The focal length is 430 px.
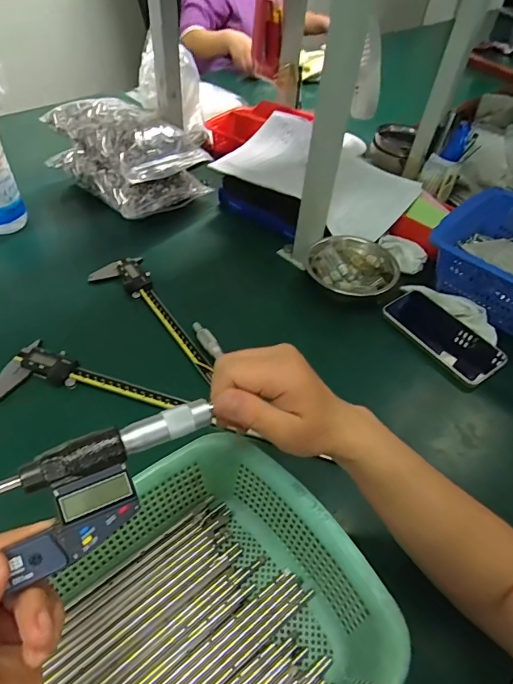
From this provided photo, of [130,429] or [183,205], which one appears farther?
[183,205]

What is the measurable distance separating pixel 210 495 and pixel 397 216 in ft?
1.698

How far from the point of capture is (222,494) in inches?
15.64

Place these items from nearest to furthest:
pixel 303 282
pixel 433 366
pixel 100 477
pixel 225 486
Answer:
1. pixel 100 477
2. pixel 225 486
3. pixel 433 366
4. pixel 303 282

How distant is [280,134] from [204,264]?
278 millimetres

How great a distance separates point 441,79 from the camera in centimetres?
68.0

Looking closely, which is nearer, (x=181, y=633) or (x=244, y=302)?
(x=181, y=633)

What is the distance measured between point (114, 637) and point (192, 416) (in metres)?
0.205

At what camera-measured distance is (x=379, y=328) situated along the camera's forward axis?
1.832 ft

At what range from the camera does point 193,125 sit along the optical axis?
0.825 metres

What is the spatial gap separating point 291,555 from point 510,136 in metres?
0.831

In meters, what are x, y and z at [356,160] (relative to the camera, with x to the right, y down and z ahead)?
(0.168, -0.306, 0.720)

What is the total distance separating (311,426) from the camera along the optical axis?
0.873 ft

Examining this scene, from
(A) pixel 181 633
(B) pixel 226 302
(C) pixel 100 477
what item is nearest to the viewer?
(C) pixel 100 477

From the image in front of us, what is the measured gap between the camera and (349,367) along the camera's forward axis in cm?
55.6

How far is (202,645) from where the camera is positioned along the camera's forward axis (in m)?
0.321

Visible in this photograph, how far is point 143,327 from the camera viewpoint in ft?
2.295

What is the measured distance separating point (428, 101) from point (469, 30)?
0.396 ft

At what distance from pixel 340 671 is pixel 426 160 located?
730 millimetres

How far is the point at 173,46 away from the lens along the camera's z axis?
651 mm

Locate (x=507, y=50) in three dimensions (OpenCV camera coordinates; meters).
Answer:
(0.969, -1.124, 1.645)

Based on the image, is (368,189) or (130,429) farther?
(368,189)

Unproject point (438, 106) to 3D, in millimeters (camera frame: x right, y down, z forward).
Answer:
(298, -386, 698)
